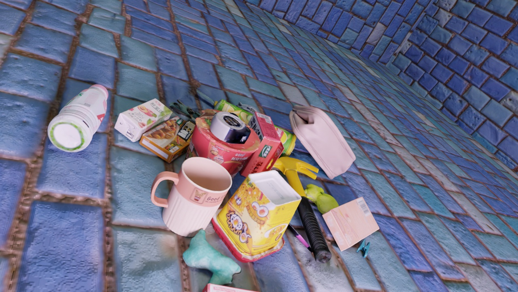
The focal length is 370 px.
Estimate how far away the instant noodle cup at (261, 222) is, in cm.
63.3
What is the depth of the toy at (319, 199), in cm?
86.0
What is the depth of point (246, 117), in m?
0.91
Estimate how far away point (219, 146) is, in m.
0.69
